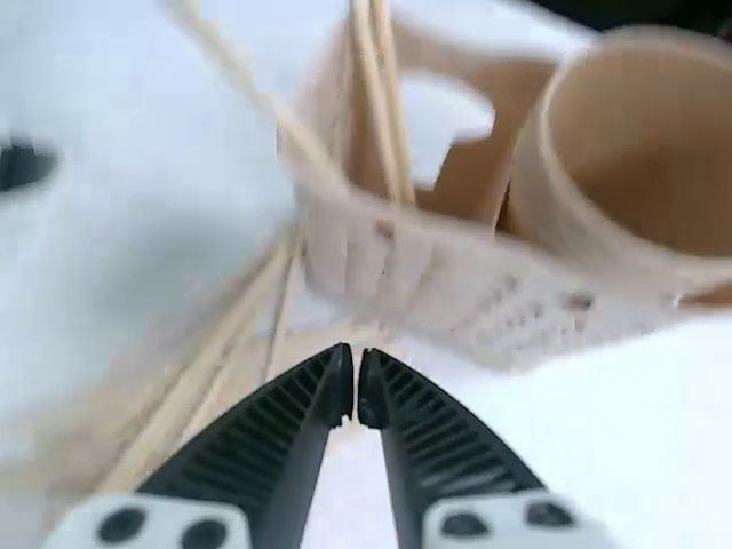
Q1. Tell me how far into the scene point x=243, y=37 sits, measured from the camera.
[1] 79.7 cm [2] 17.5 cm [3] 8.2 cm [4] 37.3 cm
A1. 4

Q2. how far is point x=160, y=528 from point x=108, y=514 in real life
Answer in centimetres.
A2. 0.9 cm

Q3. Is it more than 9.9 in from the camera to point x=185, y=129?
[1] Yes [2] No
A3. 1

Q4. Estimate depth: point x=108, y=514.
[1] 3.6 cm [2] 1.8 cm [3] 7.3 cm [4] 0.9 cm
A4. 3

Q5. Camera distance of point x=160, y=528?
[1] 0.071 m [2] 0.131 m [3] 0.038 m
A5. 1

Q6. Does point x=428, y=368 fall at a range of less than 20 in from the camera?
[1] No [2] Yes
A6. 2

